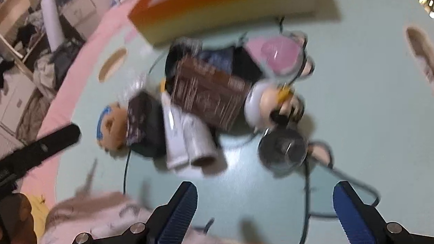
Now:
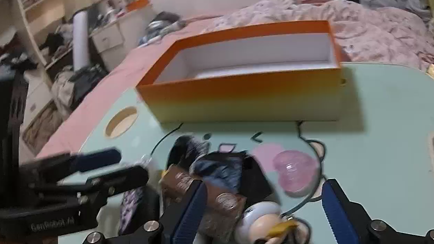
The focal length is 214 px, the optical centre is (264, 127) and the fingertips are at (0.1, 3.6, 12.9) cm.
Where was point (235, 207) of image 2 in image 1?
[244, 86]
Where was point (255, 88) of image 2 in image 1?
out of view
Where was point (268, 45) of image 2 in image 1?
out of view
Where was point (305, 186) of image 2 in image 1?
[292, 67]
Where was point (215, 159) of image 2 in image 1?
[210, 51]
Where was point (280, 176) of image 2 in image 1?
[268, 61]
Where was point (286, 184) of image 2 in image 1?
[275, 67]
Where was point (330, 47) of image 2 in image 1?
out of view
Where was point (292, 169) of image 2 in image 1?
[278, 54]
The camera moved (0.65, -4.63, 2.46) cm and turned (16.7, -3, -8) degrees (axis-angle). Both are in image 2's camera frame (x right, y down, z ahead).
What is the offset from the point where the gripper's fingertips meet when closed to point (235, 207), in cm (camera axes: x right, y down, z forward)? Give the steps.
Match in image 1: (244, 86)
Lens distortion: too large to triangulate
Estimated depth ≈ 13.4 cm
Right of the camera ≈ -2.0 cm
Down from the camera ≈ 5.3 cm
Offset = (right, down, depth) - fingertips = (-2.0, 5.3, 13.4) - (0.1, 3.6, 12.9) = (-2.1, 1.7, 0.5) cm
Would closing now pinch that exact spot? maybe
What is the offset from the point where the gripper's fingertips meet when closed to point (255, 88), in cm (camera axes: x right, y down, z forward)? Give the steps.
Match in image 1: out of view, so can't triangulate
Estimated depth ≈ 20.2 cm
Right of the camera = (x - centre x) · depth / focal length = (255 - 264) · 20.2 / 214 = -0.8 cm
Down from the camera = (y - centre y) · depth / focal length = (88 - 127) · 20.2 / 214 = -3.7 cm
Offset = (right, down, depth) - fingertips = (-0.8, -3.7, 20.2) - (0.1, 3.6, 12.9) = (-0.9, -7.3, 7.3) cm
Would closing now pinch that exact spot? no
